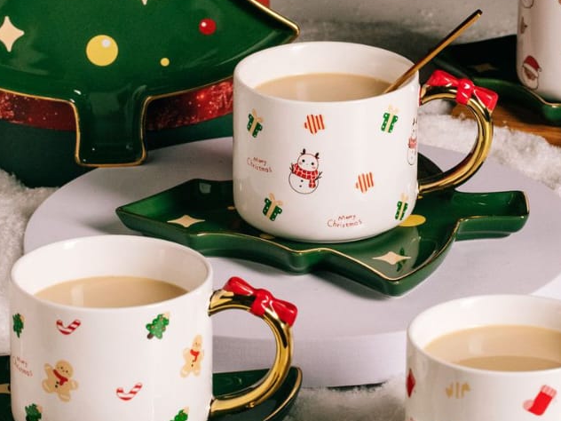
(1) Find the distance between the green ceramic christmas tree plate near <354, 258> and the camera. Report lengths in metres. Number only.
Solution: 1.27
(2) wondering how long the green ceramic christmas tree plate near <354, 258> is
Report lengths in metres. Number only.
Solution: 0.19
